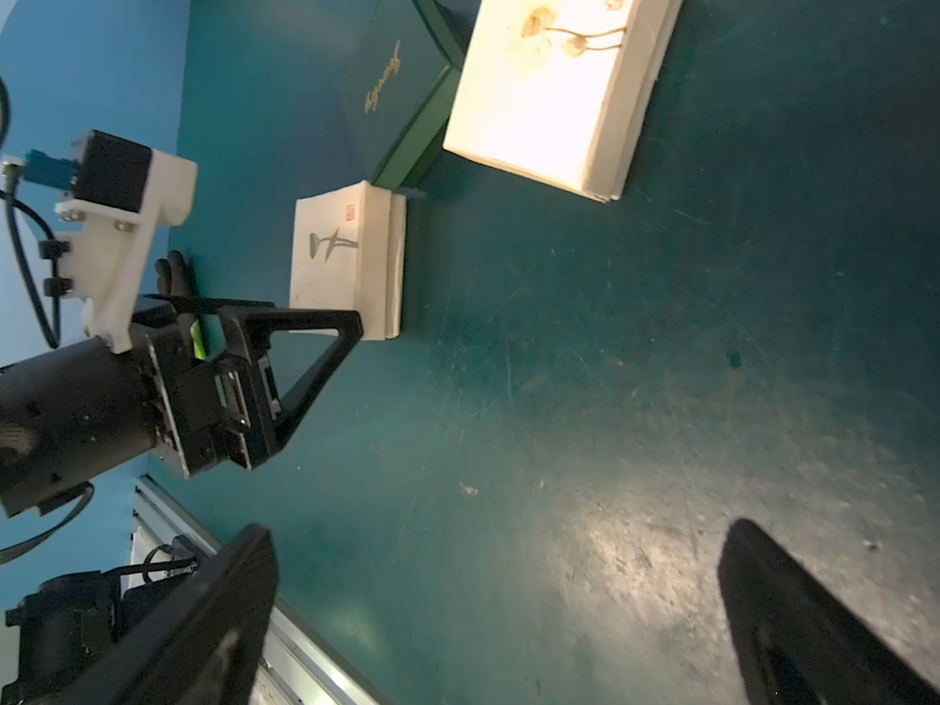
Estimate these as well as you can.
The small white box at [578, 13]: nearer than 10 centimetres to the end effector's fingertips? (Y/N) N.
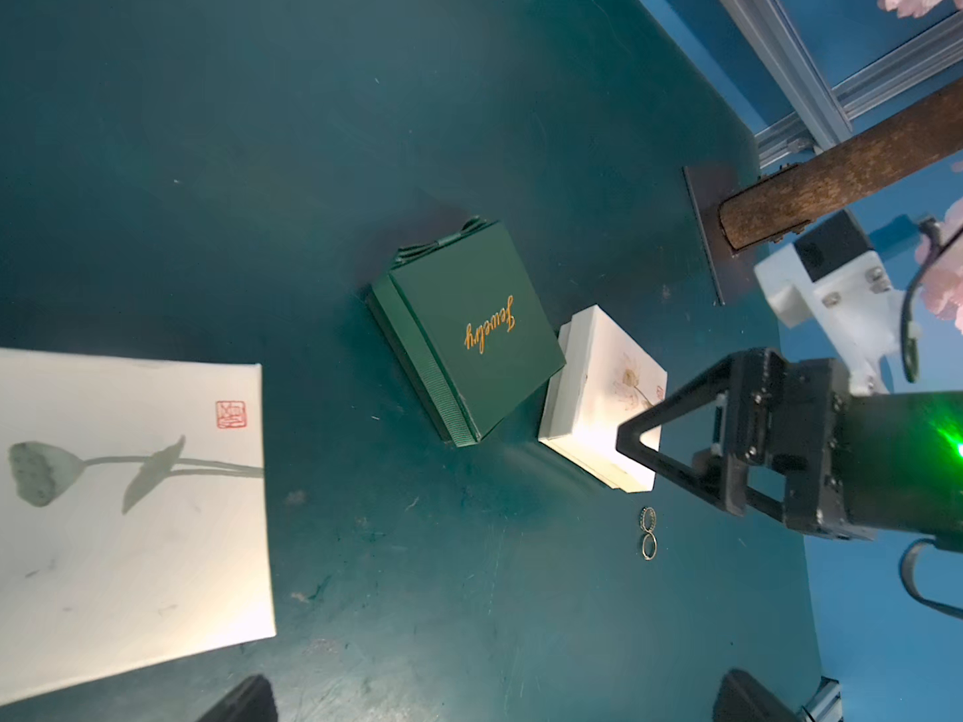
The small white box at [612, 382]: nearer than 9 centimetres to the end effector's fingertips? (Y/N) N.
